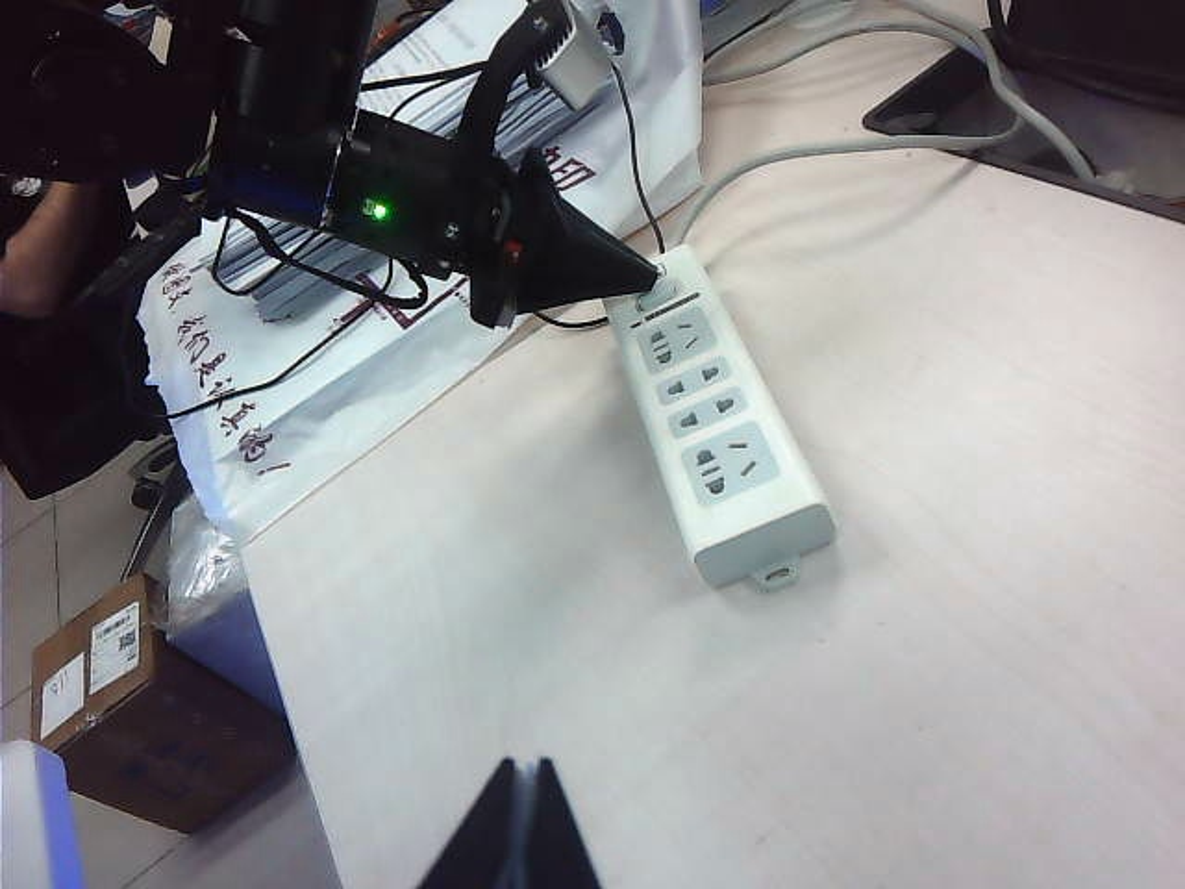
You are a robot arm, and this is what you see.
Of the two, the cardboard box at pixel [154, 736] and the power strip at pixel [743, 489], the one nearest the camera is the power strip.
The real-world width of the power strip at pixel [743, 489] is close to 2 inches.
